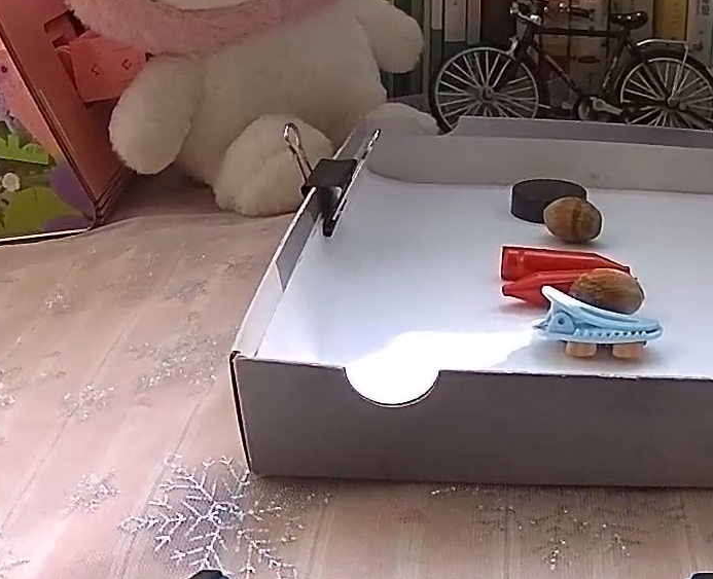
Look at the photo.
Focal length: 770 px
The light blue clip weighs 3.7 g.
The point at (470,554) is how far from the camera, in cm? Answer: approximately 16.4cm
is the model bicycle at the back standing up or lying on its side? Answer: It's standing upright.
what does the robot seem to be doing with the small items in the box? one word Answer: Sorting
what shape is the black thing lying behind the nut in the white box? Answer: It's a short, flat cylinder.
How far is the point at (497,353) to the shallow cardboard tray at (672,450), in cm? Answer: approximately 7.4cm
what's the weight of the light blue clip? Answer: The light blue clip weighs 3.7 g.
How distant is the point at (470,554) from the point at (591,478), in cm? Answer: approximately 3.6cm
Could you figure out which of the point at (497,353) and the point at (591,478) is farther away? Answer: the point at (497,353)
